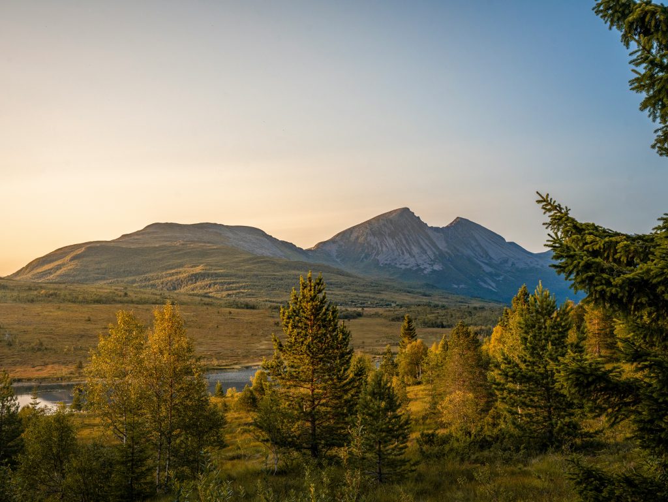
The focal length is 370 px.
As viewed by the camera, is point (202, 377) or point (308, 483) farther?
point (202, 377)

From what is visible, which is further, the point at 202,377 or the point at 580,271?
the point at 202,377

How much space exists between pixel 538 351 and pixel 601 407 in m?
20.3

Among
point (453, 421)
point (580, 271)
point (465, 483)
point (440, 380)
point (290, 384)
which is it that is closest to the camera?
point (580, 271)

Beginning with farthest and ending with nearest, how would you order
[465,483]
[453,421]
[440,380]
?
1. [440,380]
2. [453,421]
3. [465,483]

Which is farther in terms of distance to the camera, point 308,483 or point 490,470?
point 490,470

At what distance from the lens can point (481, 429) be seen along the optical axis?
95.7 ft

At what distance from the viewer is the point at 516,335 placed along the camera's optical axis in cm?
2958

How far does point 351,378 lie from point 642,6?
2320cm

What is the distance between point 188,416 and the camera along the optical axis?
21359mm

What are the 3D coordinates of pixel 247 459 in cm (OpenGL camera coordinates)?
(-653, -1577, -2816)

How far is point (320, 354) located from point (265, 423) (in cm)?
527

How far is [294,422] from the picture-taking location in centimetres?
2369

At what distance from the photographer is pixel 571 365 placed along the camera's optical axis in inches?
221

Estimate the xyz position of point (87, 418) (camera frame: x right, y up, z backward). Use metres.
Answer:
(-32.99, -22.46, -49.94)

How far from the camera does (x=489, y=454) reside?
73.8 feet

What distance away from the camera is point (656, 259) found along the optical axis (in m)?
5.28

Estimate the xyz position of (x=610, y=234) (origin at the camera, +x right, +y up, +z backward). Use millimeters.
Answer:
(4685, 288, -6320)

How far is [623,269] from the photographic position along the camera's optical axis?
18.7ft

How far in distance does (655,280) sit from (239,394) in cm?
5864

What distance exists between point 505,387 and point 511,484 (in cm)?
1133

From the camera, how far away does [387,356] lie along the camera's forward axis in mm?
61656

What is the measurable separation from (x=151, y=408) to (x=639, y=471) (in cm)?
2216
